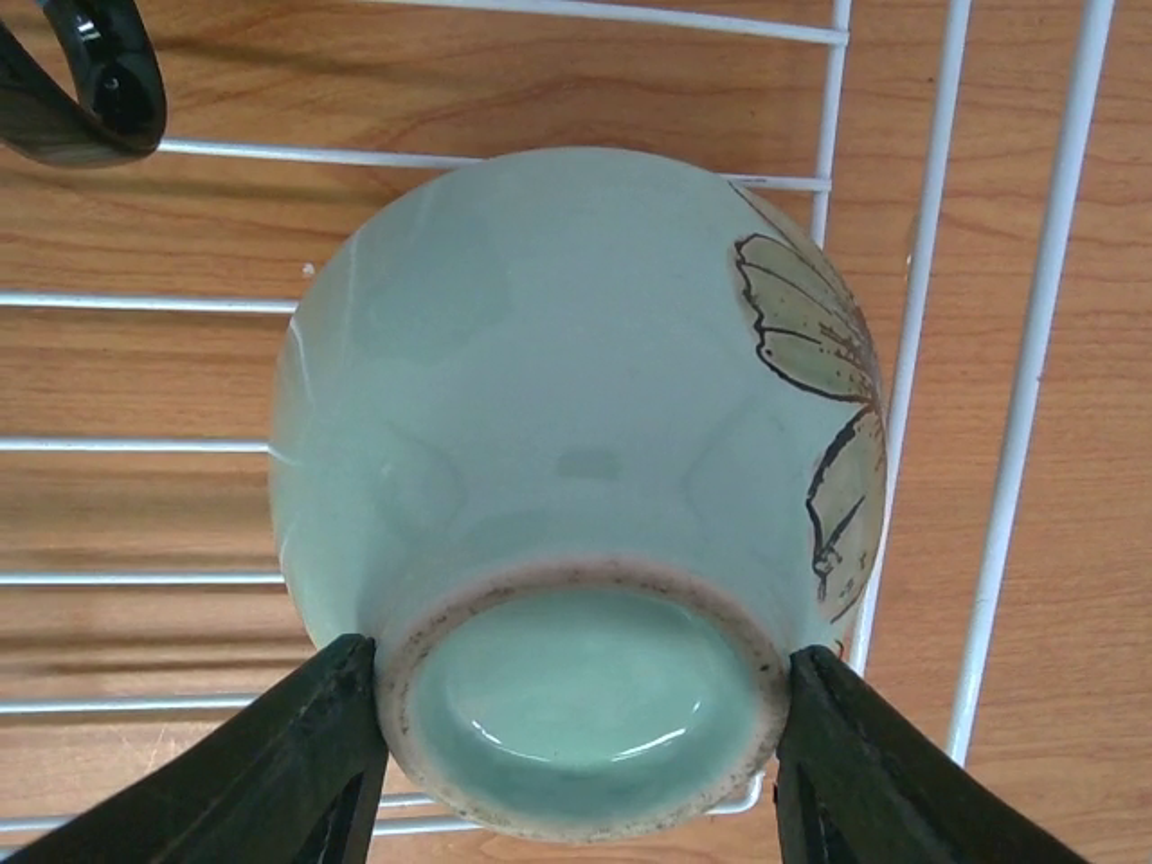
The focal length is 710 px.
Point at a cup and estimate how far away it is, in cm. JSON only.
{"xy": [578, 431], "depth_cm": 8.3}
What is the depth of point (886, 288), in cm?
18.5
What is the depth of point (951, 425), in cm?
19.7
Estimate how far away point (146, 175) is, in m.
0.157
